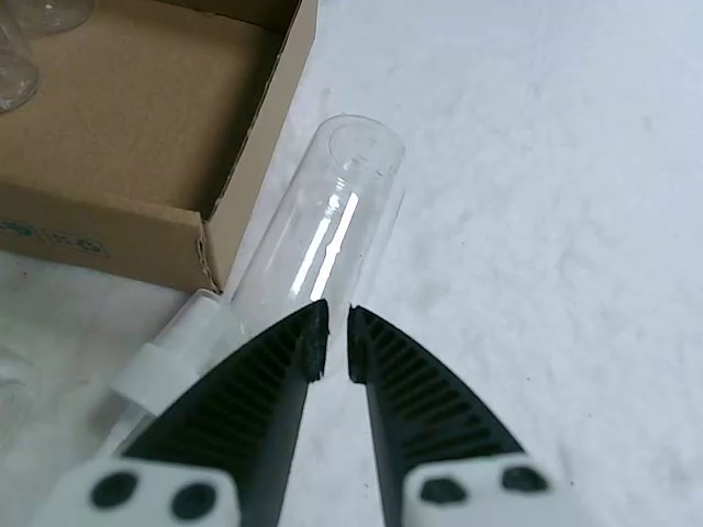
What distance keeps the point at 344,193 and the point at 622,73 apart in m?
0.176

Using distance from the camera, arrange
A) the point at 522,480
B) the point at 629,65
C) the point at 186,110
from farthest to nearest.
the point at 629,65 → the point at 186,110 → the point at 522,480

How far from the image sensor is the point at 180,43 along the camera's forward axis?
23.2cm

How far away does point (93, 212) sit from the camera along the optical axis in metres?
0.140

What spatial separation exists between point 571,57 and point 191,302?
23.3 centimetres

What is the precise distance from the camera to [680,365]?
0.194 metres

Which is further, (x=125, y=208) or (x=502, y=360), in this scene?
(x=502, y=360)

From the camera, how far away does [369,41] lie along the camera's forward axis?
0.252 meters

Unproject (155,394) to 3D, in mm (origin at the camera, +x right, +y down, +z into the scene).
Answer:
(-62, 39, 147)

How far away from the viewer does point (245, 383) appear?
10.2 centimetres

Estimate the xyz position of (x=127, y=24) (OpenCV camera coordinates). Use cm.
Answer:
(-11.1, -11.2, 23.2)

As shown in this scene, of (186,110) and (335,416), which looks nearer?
(335,416)

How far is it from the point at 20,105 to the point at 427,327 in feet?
0.623

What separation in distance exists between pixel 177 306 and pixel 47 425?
0.173 feet

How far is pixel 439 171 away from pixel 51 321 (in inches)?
6.36

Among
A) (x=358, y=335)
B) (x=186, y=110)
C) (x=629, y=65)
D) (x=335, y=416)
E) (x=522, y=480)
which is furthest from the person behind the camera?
(x=629, y=65)

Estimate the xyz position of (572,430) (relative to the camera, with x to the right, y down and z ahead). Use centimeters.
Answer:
(7.4, 5.9, 17.7)

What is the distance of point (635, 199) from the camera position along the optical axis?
229mm

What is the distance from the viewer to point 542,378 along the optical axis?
18.4cm

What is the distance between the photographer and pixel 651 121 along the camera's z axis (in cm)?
25.4

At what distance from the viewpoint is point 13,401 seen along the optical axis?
0.157 m

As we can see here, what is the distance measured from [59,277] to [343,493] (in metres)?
0.124

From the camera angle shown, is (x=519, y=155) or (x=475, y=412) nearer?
(x=475, y=412)
